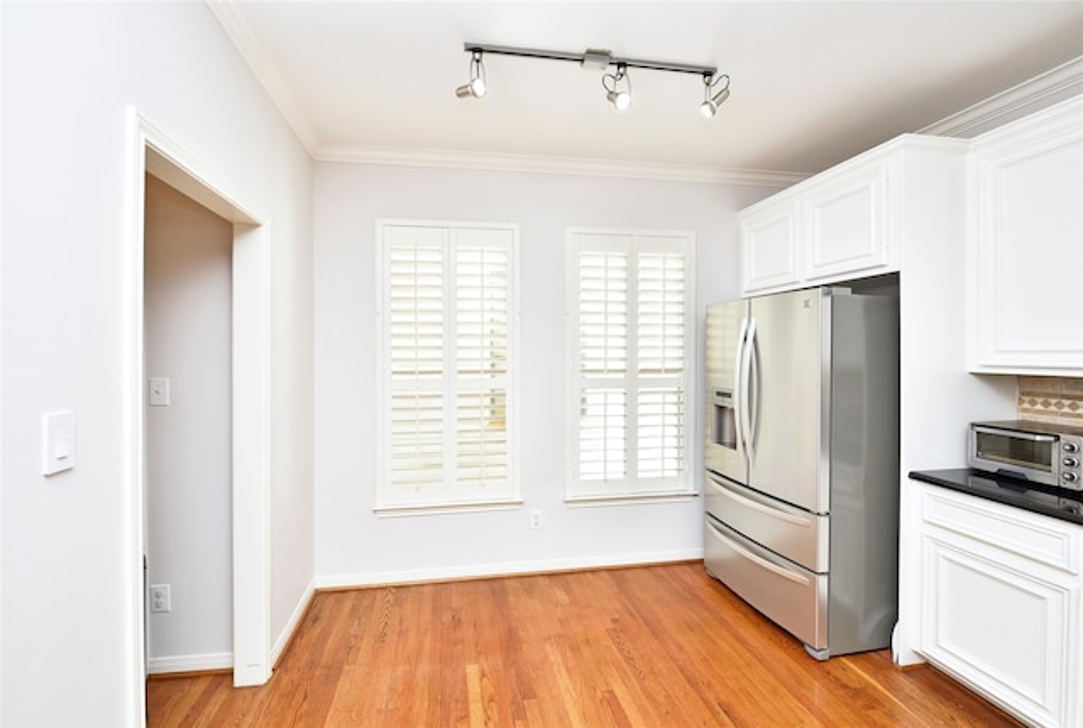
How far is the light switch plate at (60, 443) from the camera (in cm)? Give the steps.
Edges: (56, 410), (56, 474)
True size ≈ 12.7 cm
Apparent size = 474 - 410 = 64 px
Focal length ≈ 510 px
Distance = focal length · true size / apparent size = 510 · 12.7 / 64 = 101.2 cm
